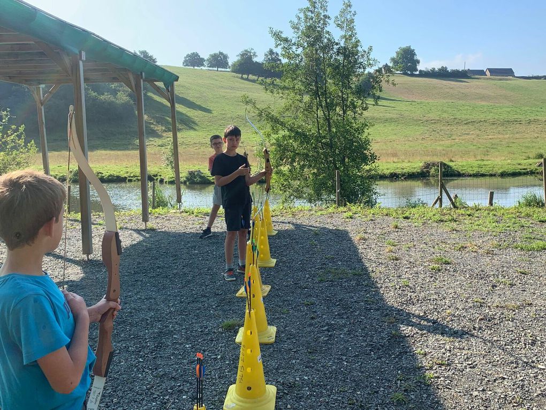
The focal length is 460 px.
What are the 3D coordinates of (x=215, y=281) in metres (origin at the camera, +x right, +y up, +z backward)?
(-0.75, -1.01, -6.02)

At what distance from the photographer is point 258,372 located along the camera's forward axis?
127 inches

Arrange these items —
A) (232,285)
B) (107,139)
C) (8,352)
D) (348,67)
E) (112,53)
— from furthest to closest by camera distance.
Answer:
(107,139), (348,67), (112,53), (232,285), (8,352)

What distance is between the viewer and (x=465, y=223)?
9.27m

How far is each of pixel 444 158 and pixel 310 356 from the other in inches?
1262

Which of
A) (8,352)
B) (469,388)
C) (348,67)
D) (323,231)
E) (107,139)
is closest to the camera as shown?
(8,352)

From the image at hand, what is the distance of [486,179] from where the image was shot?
2586cm

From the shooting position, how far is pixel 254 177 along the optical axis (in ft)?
17.3

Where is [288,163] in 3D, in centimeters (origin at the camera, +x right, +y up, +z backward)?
(57, 156, -1702)

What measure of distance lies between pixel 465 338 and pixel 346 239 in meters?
4.10

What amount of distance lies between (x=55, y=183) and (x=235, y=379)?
2507 millimetres

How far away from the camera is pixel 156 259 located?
7191mm

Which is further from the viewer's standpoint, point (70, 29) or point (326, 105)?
point (326, 105)

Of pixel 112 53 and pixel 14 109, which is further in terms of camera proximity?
pixel 14 109

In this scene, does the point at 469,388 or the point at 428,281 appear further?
the point at 428,281

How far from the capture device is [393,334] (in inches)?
169

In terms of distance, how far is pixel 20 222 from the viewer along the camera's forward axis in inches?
56.3

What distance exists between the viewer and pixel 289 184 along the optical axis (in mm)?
16906

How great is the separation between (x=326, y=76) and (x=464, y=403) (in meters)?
14.9

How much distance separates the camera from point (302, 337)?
14.1 feet

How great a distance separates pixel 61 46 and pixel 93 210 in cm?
1032

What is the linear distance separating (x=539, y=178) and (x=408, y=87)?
58045 millimetres

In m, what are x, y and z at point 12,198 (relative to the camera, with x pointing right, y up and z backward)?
(-0.81, 0.02, -1.42)
